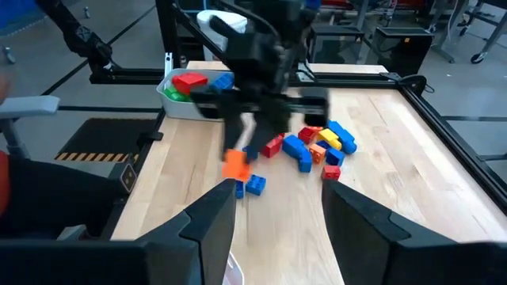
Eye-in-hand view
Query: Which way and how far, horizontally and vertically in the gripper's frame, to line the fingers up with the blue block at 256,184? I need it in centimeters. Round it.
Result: You'd move 1 cm to the left and 19 cm down.
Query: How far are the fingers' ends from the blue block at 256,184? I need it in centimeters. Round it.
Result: Distance is 40 cm.
